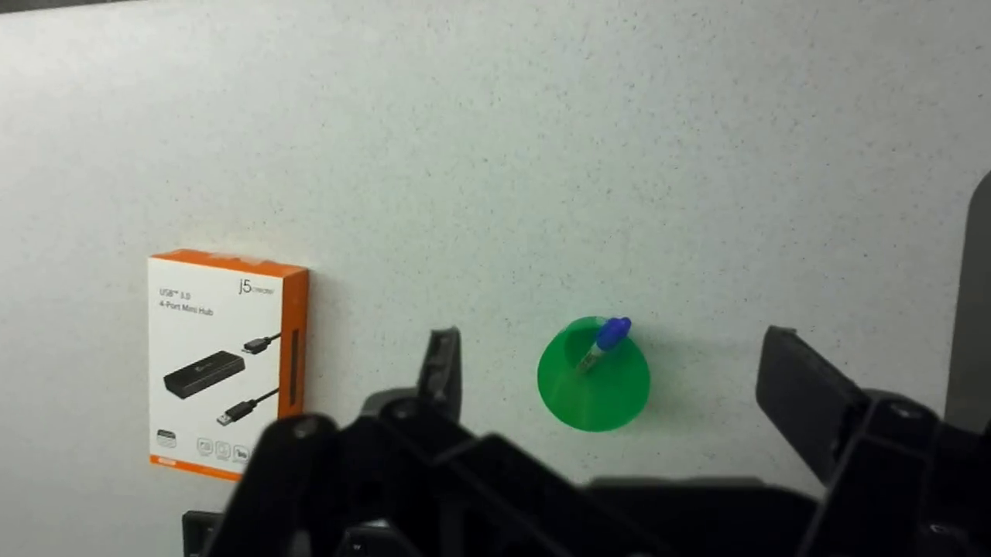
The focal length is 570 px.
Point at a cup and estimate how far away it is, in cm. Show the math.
Location: (591, 398)
Edge pixels: (570, 323), (614, 429)
Size in the image = √((614 - 570)² + (429 - 323)²) = 115 px
True size ≈ 8.2 cm
Distance from the camera = focal length × true size / size in the image = 570 × 8.2 / 115 = 40.6 cm
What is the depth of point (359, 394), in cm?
52.7
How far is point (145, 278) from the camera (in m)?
0.544
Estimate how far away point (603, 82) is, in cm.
43.5
